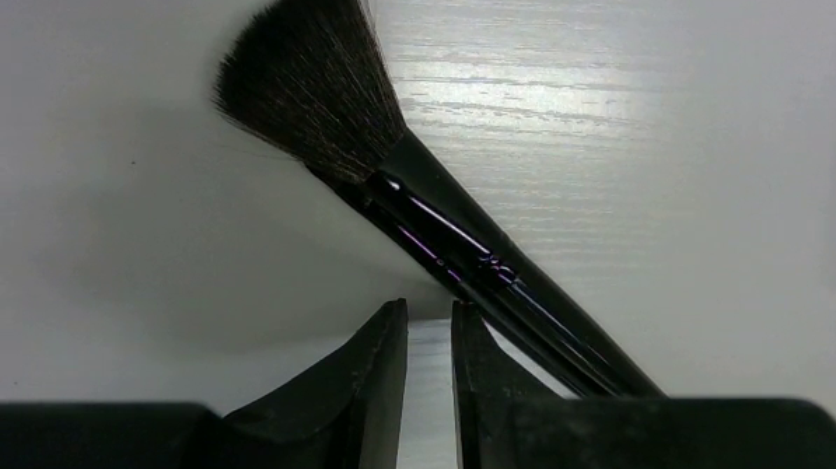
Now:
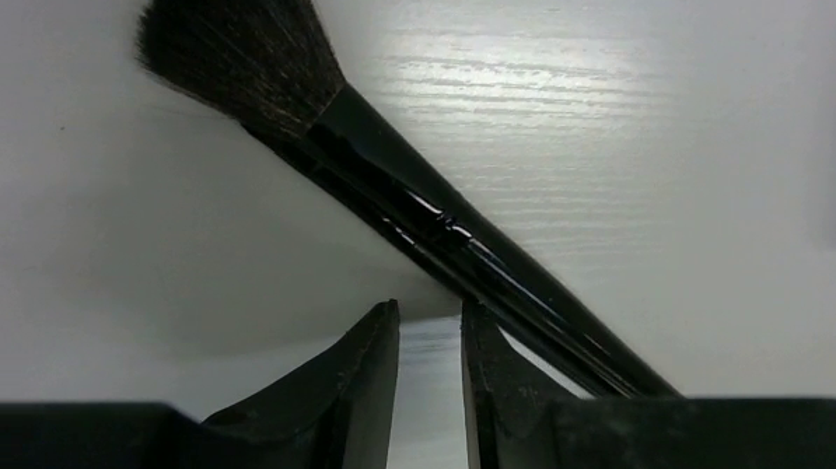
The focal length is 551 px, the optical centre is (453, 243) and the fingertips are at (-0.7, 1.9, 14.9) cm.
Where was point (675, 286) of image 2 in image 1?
[679, 302]
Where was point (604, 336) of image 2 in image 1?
[606, 348]
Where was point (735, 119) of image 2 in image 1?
[746, 149]
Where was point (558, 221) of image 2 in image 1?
[570, 234]
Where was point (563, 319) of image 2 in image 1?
[571, 330]
